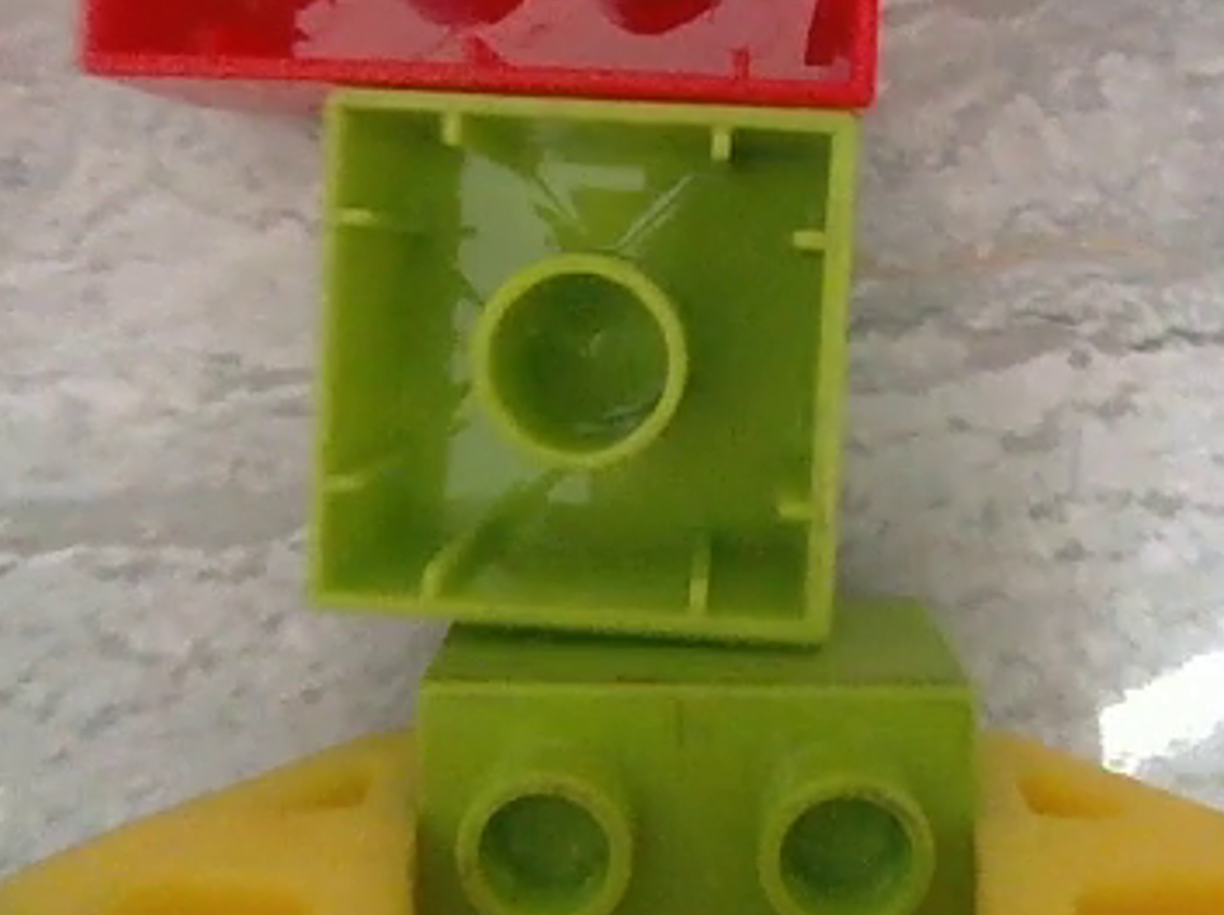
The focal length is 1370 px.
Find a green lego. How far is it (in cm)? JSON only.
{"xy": [591, 299], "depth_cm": 9.4}
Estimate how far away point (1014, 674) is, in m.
0.10
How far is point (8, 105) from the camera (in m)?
0.10
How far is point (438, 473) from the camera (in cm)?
9.5
